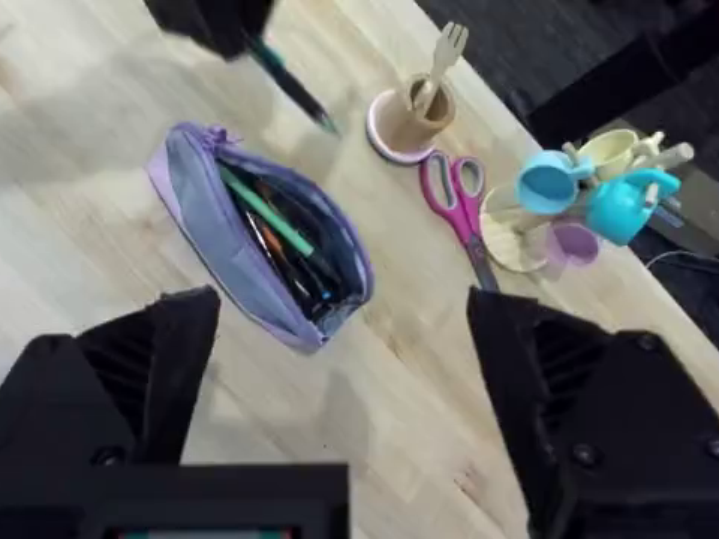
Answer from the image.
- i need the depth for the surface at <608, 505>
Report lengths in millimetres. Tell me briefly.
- In camera coordinates, the surface at <608, 505> has a depth of 101 millimetres.
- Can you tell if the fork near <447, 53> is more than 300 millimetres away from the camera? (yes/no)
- Yes
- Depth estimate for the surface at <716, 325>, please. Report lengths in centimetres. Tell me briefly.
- In camera coordinates, the surface at <716, 325> has a depth of 195.4 centimetres.
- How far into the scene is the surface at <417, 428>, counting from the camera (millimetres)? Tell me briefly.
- Measured from the camera, the surface at <417, 428> is 524 millimetres away.
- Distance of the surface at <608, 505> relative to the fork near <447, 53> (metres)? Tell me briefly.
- The fork near <447, 53> and the surface at <608, 505> are 0.473 metres apart.
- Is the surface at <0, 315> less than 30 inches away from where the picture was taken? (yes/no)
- Yes
